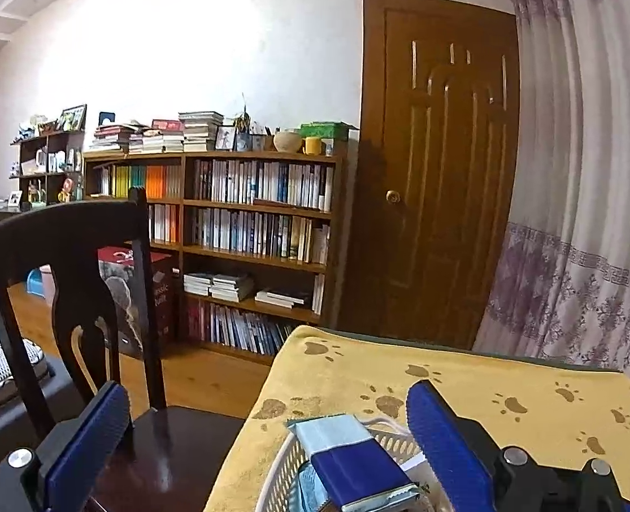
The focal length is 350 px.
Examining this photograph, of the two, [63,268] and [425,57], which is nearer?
[63,268]

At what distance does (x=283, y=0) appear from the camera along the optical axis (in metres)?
1.668

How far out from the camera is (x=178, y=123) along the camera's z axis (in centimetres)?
168.6

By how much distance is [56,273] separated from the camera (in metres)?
0.483

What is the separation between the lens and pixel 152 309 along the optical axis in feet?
2.391

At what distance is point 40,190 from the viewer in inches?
84.79

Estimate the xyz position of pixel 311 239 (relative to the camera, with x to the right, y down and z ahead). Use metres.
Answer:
(-0.016, -0.082, 1.704)

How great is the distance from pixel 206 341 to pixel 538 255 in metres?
1.805

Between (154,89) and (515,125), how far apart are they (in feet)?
7.127

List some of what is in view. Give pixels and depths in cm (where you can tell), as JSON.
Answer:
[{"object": "dark wooden chair", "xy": [81, 267], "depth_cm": 54.1}, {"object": "white plastic basket", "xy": [276, 490], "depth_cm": 22.0}, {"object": "yellow paw-print cloth", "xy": [551, 425]}]

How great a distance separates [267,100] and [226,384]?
1.538 metres

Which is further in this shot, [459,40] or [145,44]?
[145,44]

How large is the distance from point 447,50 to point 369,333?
1.645m

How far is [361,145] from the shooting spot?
1745 mm

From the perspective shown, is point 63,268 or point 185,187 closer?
point 63,268

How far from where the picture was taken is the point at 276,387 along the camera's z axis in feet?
1.413

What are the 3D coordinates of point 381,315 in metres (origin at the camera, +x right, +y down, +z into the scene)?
(0.376, 0.322, 1.902)

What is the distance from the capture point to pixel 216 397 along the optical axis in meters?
1.498
